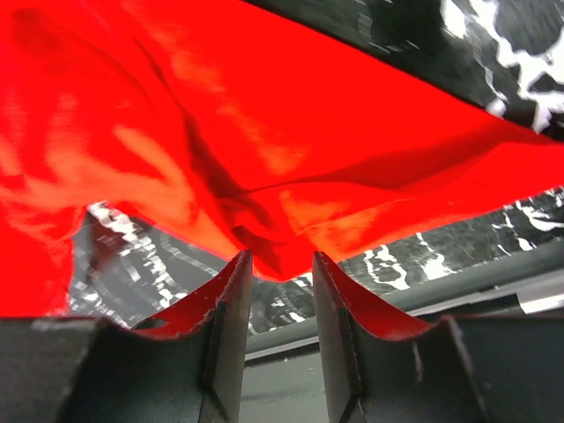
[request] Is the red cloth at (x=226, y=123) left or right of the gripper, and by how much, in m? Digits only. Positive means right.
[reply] -0.035
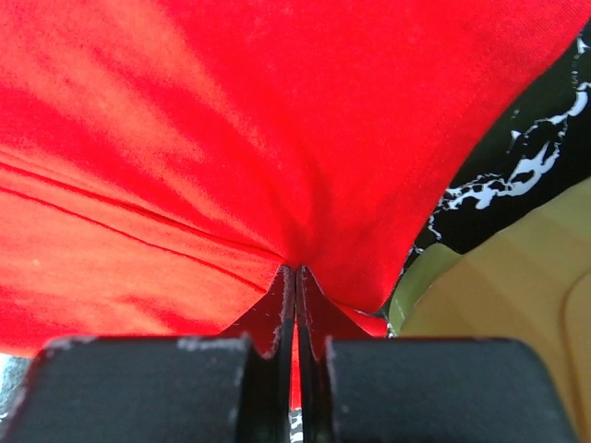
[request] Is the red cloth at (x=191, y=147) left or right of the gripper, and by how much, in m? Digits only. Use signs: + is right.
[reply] -0.037
